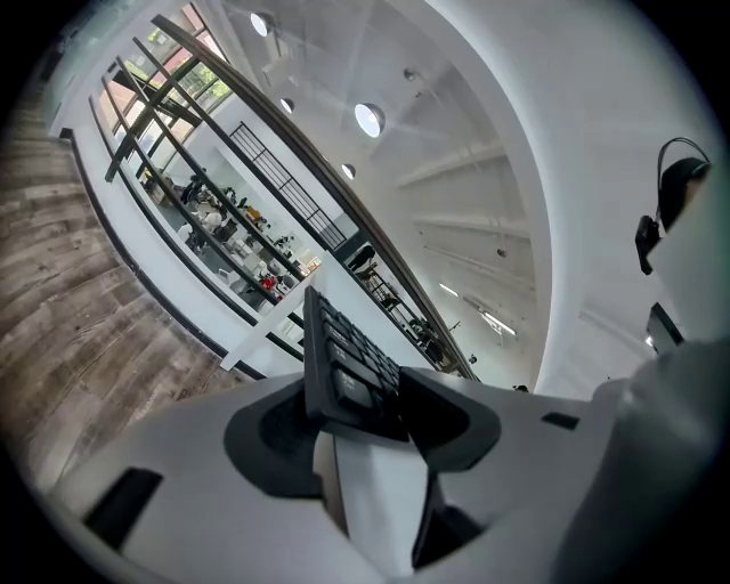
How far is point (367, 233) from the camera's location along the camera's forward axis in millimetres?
723

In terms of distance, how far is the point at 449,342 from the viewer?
109.4 cm

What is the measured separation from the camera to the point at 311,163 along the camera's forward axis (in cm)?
56.8

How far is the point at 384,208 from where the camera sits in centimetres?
517.7

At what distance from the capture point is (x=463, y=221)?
362.2cm

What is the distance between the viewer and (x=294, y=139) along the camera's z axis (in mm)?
513

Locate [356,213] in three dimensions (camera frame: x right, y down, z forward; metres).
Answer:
(-0.031, -0.307, 0.680)

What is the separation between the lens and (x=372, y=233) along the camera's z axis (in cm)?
72.2

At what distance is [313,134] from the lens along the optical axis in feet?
12.271

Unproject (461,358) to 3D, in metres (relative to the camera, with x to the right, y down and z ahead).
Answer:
(0.772, 0.563, 1.204)

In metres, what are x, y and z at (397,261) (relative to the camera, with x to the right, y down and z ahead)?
(0.158, -0.123, 0.793)

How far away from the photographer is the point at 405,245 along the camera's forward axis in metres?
5.918
